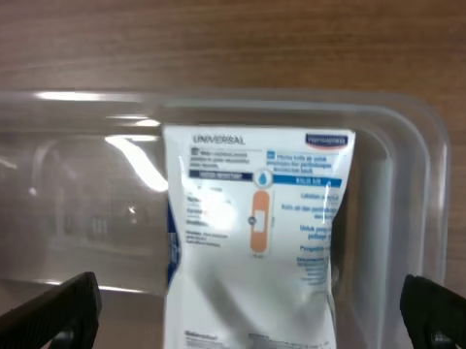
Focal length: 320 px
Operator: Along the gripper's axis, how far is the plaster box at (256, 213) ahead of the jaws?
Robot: About 35 mm along the axis.
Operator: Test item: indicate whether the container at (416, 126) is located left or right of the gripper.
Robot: Right, judging by the image.
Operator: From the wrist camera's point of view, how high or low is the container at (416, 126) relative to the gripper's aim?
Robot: Move 17 mm up.
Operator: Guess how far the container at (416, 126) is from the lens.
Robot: The container at (416, 126) sits about 195 mm away.
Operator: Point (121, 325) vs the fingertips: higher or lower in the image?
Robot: Point (121, 325) is lower in the image.
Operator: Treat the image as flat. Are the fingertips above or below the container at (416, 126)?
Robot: In the image, the fingertips are below the container at (416, 126).
